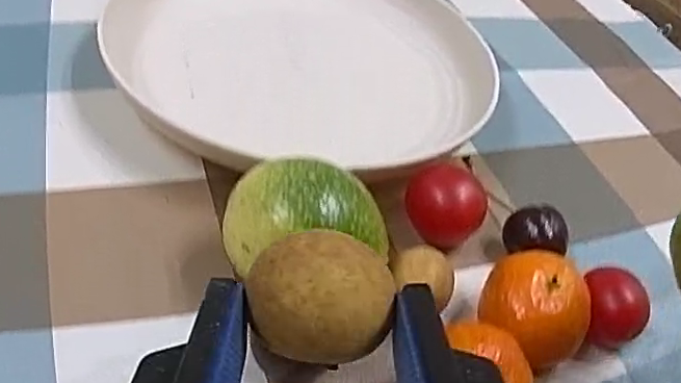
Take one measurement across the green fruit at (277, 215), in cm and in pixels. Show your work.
Physical size ≈ 4.9 cm
Edge pixels: (221, 223), (375, 202)
Apparent size = √((375 − 221)² + (223 − 202)²) = 155 px
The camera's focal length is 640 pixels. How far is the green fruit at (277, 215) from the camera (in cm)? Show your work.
Depth = focal length × physical size ÷ apparent size = 640 × 4.9 ÷ 155 = 20.2 cm
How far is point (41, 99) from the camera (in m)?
0.276
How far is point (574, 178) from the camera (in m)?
0.300
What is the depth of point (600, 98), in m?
0.368
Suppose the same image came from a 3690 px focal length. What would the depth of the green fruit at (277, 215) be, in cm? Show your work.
Depth = focal length × physical size ÷ apparent size = 3690 × 4.9 ÷ 155 = 116.7 cm
